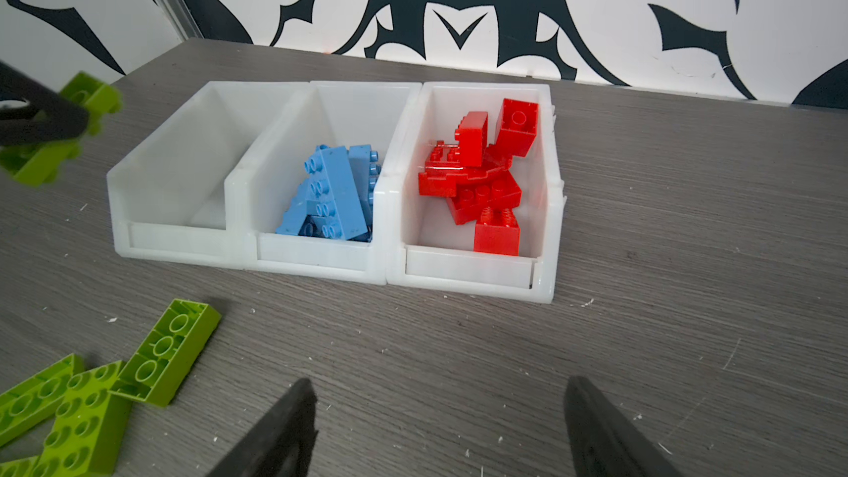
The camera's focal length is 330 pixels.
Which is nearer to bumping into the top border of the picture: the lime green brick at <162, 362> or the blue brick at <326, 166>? the blue brick
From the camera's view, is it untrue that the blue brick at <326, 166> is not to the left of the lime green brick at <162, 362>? no
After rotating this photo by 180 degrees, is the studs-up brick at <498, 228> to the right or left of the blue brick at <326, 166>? left
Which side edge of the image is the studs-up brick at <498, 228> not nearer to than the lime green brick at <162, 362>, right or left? left
